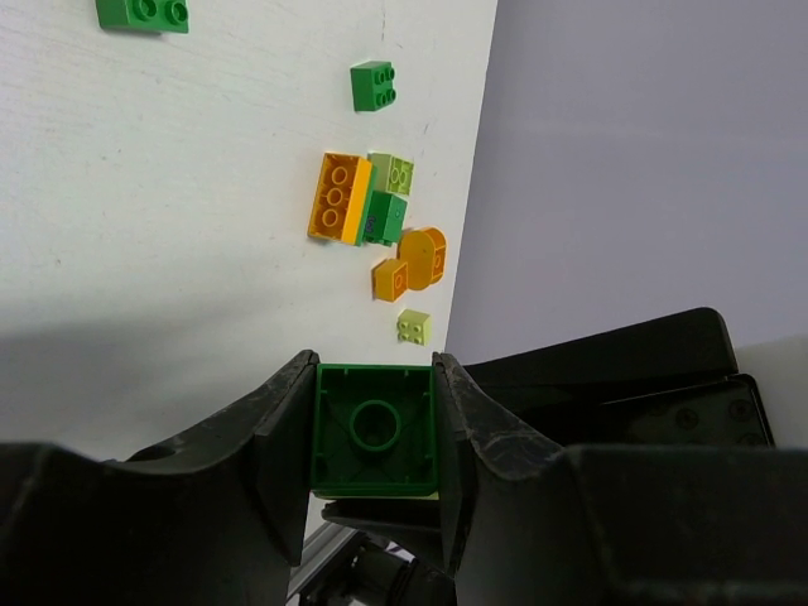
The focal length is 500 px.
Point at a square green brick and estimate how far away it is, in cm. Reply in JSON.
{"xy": [388, 208], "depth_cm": 42.0}
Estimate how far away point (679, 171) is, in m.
0.61
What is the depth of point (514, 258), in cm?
72.3
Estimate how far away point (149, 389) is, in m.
0.28
